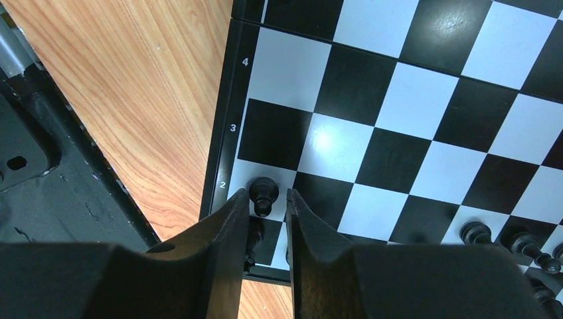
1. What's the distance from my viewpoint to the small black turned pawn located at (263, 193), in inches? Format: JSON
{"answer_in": 5.8}
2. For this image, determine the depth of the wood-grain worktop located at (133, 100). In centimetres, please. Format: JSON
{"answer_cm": 14.9}
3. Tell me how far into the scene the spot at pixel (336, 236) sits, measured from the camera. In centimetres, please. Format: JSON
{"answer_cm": 8.5}
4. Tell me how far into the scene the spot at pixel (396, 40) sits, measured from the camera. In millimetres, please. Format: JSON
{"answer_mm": 127}
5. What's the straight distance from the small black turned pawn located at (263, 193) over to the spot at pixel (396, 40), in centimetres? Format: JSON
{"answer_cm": 9.5}
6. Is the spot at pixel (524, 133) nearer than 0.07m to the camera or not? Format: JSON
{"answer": false}
